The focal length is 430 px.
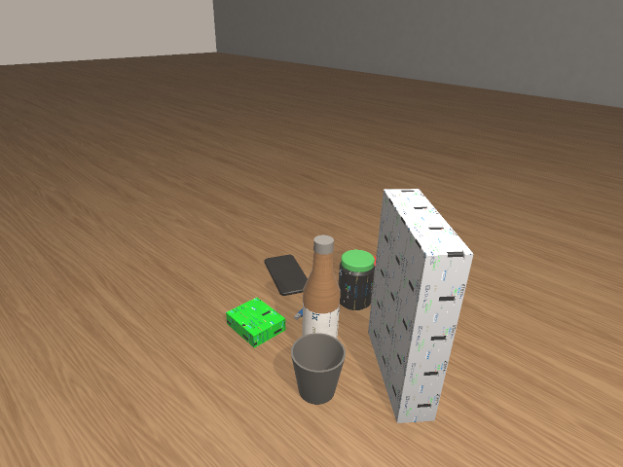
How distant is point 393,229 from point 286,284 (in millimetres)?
368

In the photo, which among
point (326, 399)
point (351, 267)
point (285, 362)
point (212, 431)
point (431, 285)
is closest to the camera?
point (431, 285)

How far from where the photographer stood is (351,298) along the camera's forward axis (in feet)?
2.764

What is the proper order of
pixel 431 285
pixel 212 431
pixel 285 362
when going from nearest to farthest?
pixel 431 285 < pixel 212 431 < pixel 285 362

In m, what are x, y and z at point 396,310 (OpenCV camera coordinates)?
(0.123, 0.112, 0.616)

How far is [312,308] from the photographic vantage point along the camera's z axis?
0.669 meters

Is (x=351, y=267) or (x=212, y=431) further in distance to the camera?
(x=351, y=267)

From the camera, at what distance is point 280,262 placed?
1.003 m

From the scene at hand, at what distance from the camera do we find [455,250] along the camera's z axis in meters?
0.504

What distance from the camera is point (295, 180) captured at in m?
1.499

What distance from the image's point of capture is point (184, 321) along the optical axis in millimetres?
820

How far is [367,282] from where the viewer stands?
829 mm

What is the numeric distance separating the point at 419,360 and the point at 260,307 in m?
0.344

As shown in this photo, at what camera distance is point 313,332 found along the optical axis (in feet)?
2.262

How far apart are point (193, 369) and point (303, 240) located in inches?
19.06

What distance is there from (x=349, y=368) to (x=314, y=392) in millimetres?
106

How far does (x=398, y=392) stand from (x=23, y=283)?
812 mm

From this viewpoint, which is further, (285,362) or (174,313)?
(174,313)

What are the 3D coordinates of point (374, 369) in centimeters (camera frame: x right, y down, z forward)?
(10.6, 23.0, 72.3)

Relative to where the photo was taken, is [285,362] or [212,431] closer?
[212,431]

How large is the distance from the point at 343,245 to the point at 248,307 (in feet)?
1.192

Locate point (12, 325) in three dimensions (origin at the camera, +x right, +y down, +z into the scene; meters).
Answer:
(-0.560, 0.172, 0.799)

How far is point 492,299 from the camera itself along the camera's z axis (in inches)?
35.71
